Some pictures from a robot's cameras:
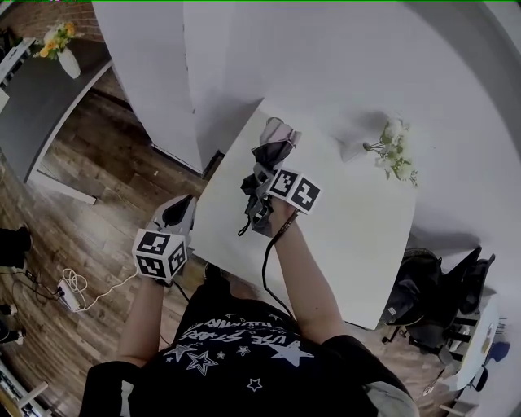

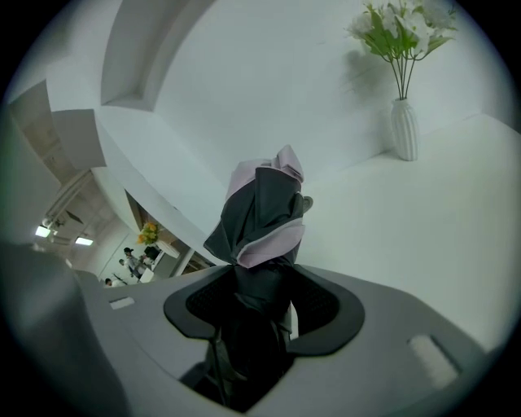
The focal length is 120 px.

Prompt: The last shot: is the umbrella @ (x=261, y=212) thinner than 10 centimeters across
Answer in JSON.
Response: {"answer": true}

